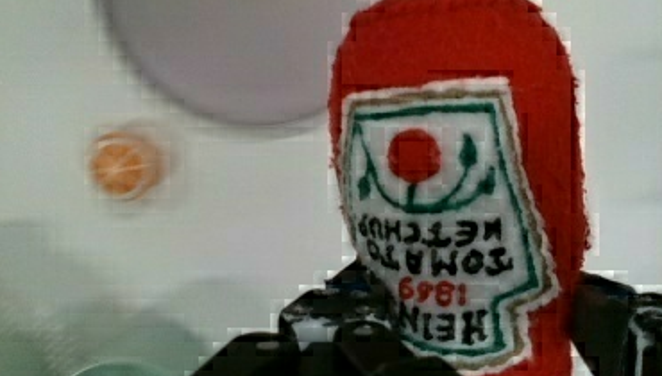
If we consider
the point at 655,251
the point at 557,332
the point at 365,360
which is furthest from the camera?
the point at 655,251

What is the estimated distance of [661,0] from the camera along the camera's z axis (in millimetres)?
436

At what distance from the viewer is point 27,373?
0.462 m

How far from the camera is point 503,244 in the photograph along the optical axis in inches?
5.16

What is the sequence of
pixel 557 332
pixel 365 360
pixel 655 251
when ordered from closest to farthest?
pixel 365 360 → pixel 557 332 → pixel 655 251

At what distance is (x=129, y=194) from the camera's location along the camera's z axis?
18.12 inches

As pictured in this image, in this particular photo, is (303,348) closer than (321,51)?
Yes

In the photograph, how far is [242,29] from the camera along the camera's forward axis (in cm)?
44.7

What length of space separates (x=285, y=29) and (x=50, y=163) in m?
0.225

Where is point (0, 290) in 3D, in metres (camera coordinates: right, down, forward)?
(-0.270, 0.084, 0.469)

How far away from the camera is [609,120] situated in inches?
16.88

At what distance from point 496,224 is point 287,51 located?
344 mm

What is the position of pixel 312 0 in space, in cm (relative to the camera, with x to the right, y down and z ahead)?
(-1.5, -14.9, 44.0)

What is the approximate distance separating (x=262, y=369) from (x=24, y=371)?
0.450 metres

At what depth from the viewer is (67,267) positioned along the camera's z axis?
1.529ft

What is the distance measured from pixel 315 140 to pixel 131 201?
161 millimetres

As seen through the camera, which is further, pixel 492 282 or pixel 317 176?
pixel 317 176

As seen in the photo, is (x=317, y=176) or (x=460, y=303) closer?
(x=460, y=303)

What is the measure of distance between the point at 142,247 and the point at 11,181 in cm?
12.5

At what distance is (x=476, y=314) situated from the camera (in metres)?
0.134

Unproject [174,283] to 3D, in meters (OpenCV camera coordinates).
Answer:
(-0.127, 0.078, 0.457)

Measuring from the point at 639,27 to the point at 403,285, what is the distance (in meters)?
0.409

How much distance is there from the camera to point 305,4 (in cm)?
44.1
